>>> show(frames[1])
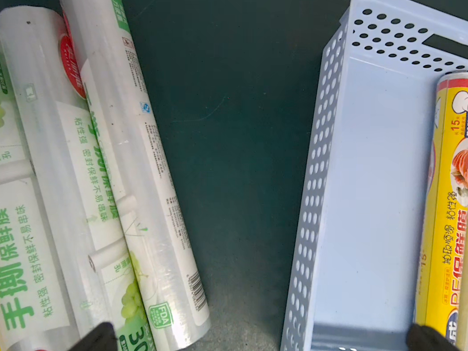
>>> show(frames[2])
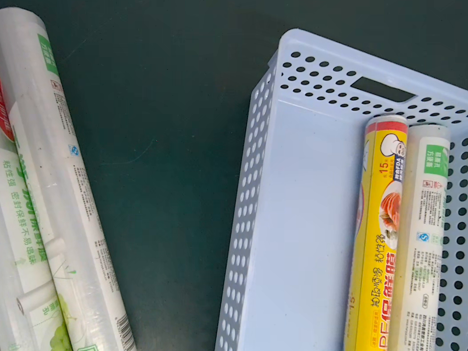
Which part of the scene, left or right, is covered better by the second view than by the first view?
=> right
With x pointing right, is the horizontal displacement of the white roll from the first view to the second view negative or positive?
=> negative
